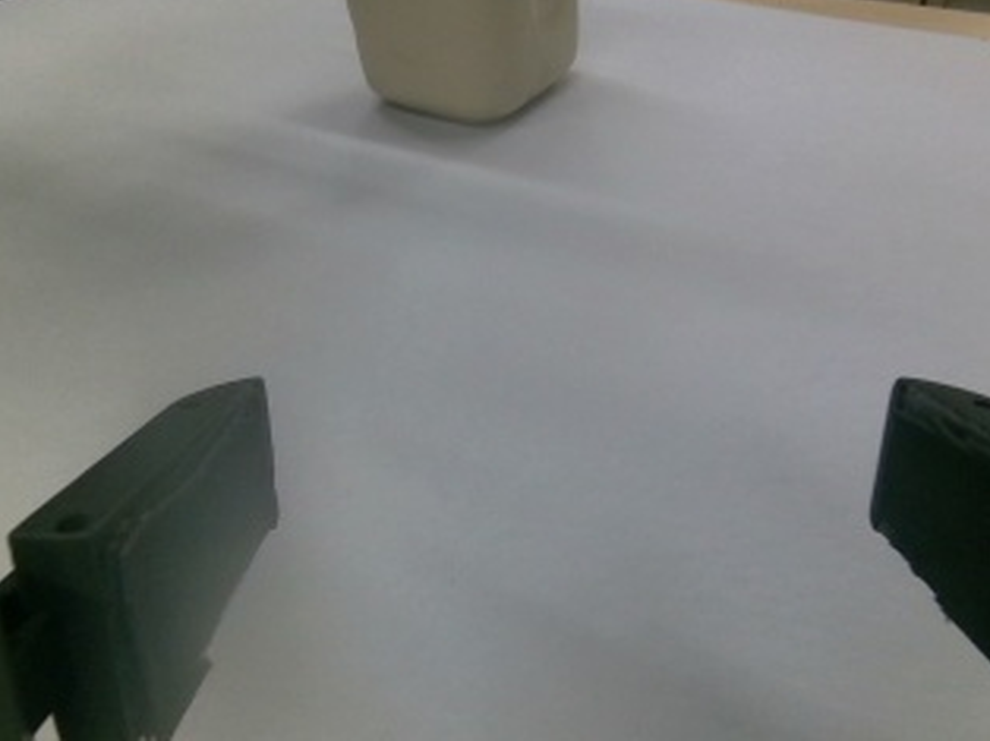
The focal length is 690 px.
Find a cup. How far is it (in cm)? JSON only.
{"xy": [465, 42], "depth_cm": 26.1}
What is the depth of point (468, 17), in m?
0.25
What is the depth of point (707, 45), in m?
0.34
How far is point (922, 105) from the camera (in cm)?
28.3
